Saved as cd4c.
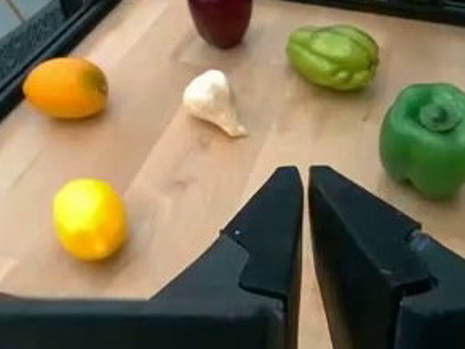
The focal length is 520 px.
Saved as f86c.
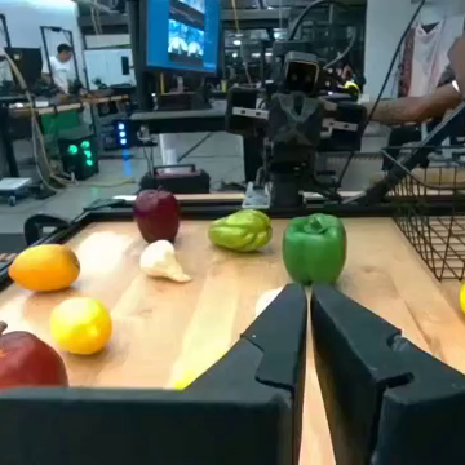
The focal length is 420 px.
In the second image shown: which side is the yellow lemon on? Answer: left
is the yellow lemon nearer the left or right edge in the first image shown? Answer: left
